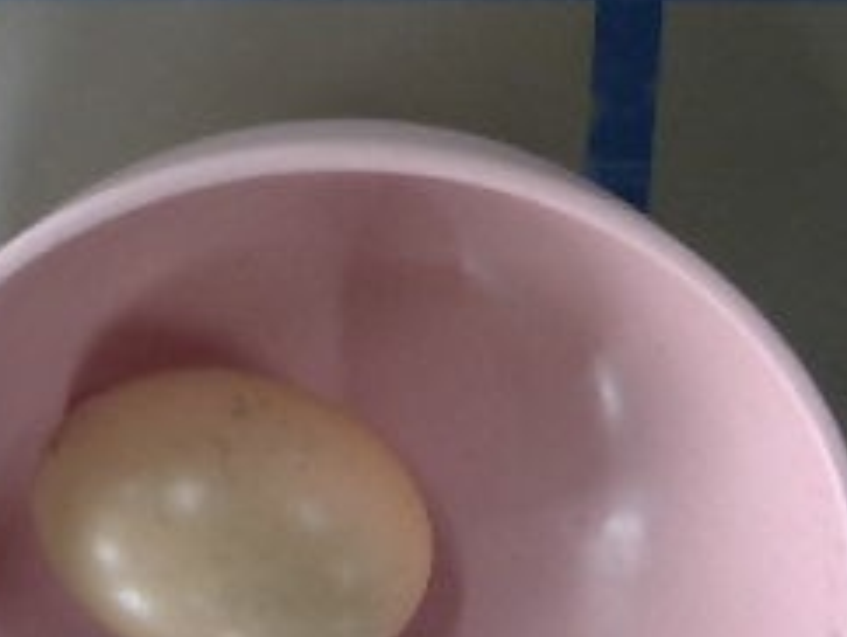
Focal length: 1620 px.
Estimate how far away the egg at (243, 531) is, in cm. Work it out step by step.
Physical size: about 5.6 cm
Endpoints: (49, 445), (414, 607)
Size in the image = sqrt((414 - 49)^2 + (607 - 445)^2) = 399 px
Distance from the camera = focal length * physical size / size in the image = 1620 * 5.6 / 399 = 22.7 cm
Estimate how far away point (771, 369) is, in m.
0.19
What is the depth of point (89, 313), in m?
0.23
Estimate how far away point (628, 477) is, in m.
0.24
